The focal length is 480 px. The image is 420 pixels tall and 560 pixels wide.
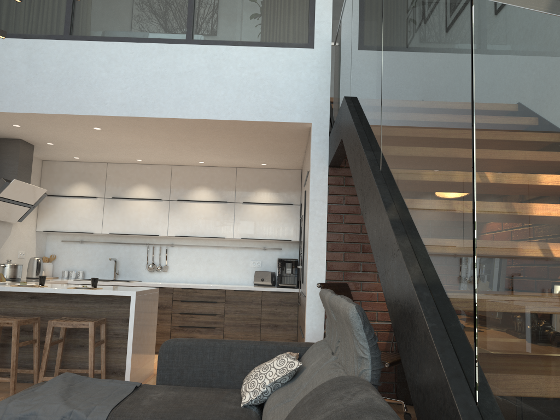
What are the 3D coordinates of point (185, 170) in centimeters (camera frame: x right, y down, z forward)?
(-125, -53, 642)

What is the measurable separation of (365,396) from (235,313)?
477cm

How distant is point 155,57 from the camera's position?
4.43 metres

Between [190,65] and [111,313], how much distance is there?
2353 mm

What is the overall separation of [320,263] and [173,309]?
252 cm

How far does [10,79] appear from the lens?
4.41m

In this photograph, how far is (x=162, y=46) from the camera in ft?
14.6

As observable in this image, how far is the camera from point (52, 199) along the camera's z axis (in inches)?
251

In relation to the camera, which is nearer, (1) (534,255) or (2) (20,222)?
(1) (534,255)

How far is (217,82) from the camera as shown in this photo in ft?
14.4

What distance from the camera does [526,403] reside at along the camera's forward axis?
83cm

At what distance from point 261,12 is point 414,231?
11.7ft

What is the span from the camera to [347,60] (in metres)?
3.54

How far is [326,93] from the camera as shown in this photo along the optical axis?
4.39m

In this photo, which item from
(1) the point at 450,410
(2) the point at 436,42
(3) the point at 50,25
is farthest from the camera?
(3) the point at 50,25

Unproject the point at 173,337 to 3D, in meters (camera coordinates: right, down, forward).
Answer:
(-1.30, 1.55, 5.91)

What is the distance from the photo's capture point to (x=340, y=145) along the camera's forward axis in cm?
355

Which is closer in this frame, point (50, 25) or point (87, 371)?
point (87, 371)

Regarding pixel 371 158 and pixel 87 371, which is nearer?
pixel 371 158

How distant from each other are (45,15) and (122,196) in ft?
8.14

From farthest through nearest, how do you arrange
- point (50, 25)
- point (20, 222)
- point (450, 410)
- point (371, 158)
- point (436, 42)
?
1. point (20, 222)
2. point (50, 25)
3. point (371, 158)
4. point (436, 42)
5. point (450, 410)

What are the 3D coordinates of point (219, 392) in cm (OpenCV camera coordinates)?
(-33, 100, 265)

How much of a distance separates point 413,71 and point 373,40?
92cm
